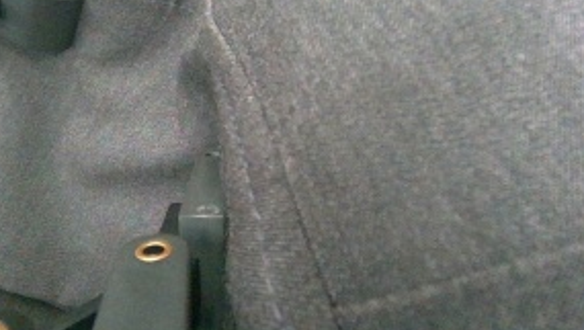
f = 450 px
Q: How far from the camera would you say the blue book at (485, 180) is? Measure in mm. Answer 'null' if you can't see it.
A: null
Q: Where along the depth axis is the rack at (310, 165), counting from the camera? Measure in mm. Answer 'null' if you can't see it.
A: null
Q: Where in the image do you see the cloth, and how far from the camera (in mm)? Answer 'null' if you can't see it.
A: (464, 111), 62 mm
